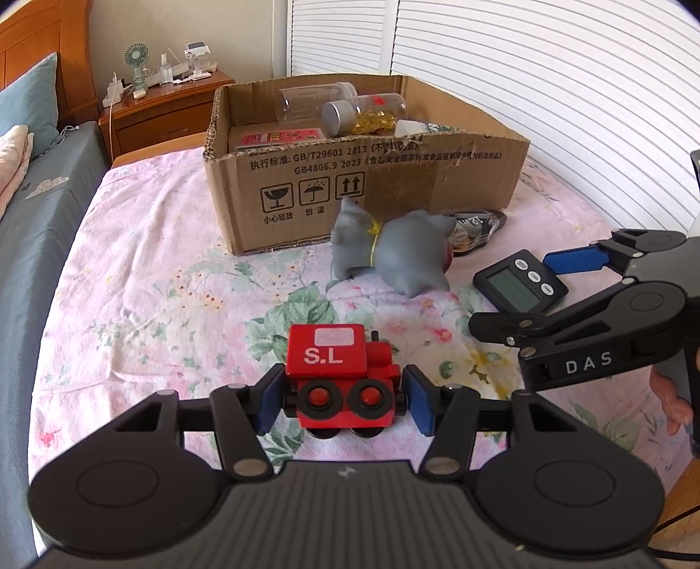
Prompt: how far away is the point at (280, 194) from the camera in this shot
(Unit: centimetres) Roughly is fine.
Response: Maybe 19 centimetres.

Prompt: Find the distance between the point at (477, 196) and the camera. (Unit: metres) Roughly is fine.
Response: Around 0.25 metres.

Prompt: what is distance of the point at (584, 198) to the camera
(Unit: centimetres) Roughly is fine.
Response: The depth is 42 centimetres.

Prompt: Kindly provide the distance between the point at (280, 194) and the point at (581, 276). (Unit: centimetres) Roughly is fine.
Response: Roughly 25 centimetres.

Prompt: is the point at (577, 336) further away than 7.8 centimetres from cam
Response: Yep

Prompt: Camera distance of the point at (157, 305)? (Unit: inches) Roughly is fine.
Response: 7 inches, roughly.

